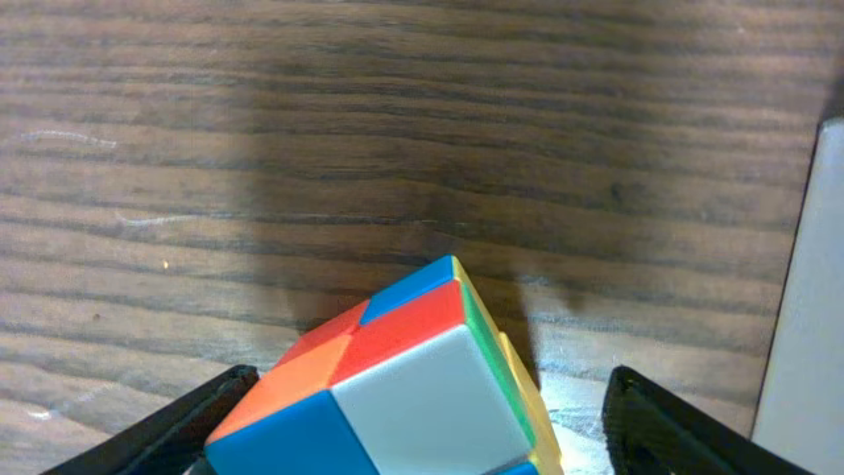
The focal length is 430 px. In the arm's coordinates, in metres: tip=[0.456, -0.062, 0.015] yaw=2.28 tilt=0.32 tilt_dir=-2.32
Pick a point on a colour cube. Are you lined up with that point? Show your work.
Colour cube: pixel (397, 395)
Where the gripper would land: (420, 390)
Offset right in the picture ≈ -0.003 m
Offset up in the picture ≈ 0.013 m
Picture right, in the arm's axes = (cos(yaw), sin(yaw)) = (cos(2.28), sin(2.28)) = (-0.651, 0.759)
Picture up, in the arm's axes = (-sin(yaw), cos(yaw)) = (-0.759, -0.651)
Move = offset right * picture right + offset up * picture up = -0.003 * (-0.651, 0.759) + 0.013 * (-0.759, -0.651) = (-0.008, -0.011) m
New position = tip + move = (0.456, -0.062) + (-0.008, -0.011) = (0.448, -0.073) m
Length of the move = sqrt((-0.008)^2 + (-0.011)^2) = 0.014 m
Lined up (within 0.02 m)? 0.014 < 0.02, so yes
